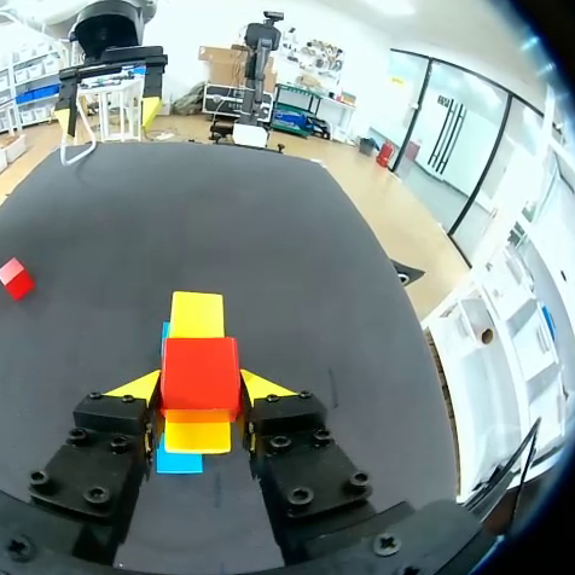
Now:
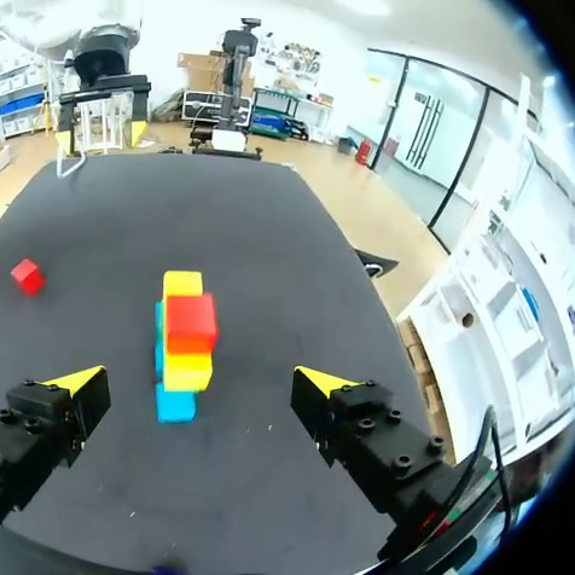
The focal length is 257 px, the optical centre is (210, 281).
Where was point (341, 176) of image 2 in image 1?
[362, 178]
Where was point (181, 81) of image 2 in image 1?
[202, 74]
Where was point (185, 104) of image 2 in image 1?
[205, 97]
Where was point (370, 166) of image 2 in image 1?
[391, 168]
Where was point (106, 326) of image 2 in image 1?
[101, 346]
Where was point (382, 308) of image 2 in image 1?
[418, 331]
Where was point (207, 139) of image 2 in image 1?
[227, 133]
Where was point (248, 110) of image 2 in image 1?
[269, 106]
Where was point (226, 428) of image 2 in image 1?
[239, 478]
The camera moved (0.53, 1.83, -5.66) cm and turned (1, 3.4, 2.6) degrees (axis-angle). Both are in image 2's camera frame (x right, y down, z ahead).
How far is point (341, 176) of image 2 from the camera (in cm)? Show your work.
Same point in image 1: (362, 178)
Lens distortion: too large to triangulate
Estimated depth ≈ 263.5 cm
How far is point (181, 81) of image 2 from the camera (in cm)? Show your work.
Same point in image 1: (202, 74)
Lens distortion: too large to triangulate
Estimated depth ≈ 287.3 cm
